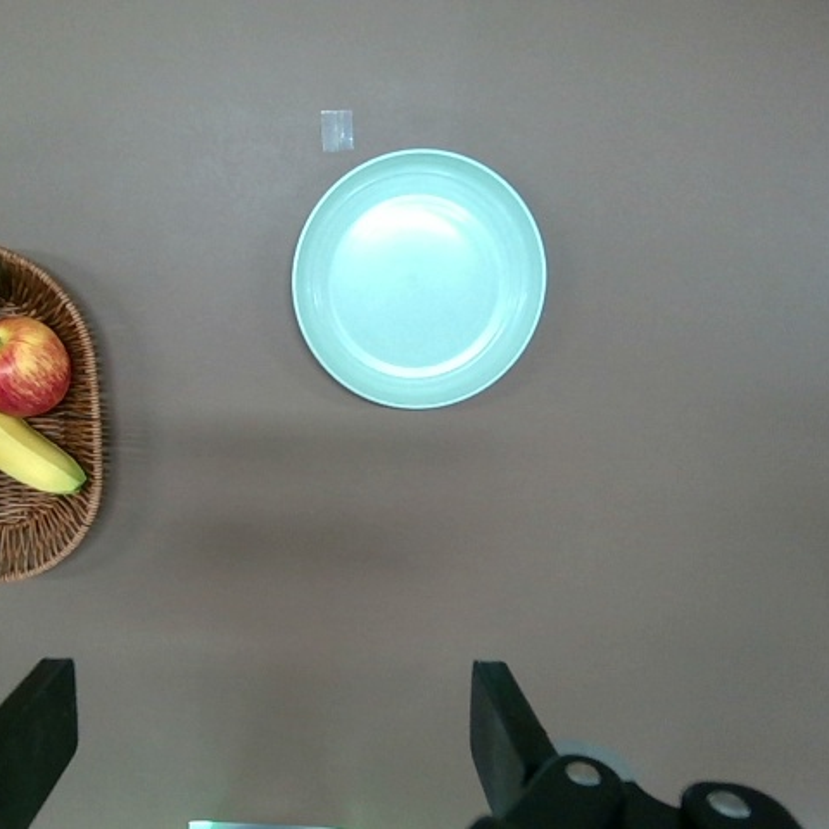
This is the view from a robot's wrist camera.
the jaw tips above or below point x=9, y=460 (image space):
below
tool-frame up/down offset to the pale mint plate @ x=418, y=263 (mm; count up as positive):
156
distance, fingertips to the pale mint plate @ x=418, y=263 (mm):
425
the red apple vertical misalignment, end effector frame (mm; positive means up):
76
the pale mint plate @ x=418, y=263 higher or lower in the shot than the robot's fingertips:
higher
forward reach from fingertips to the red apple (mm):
327
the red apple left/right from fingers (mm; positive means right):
-213
